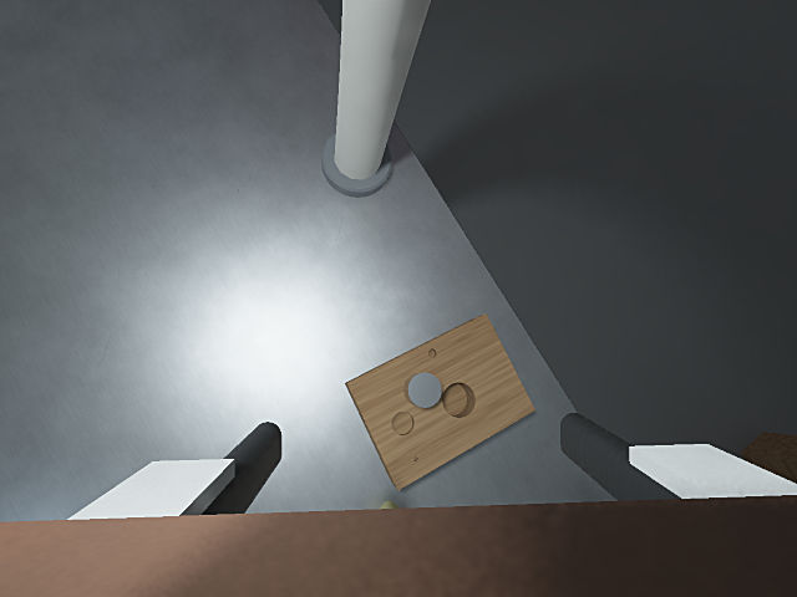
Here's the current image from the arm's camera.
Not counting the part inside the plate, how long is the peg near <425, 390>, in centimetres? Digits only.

2.5

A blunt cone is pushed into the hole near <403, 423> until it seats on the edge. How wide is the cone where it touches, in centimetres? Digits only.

2.5

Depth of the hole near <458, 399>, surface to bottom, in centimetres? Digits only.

3.0

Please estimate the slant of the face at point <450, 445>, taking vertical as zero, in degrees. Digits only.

90

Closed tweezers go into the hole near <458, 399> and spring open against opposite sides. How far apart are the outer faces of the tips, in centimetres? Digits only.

3.9

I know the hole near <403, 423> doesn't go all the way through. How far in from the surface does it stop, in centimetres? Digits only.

1.0

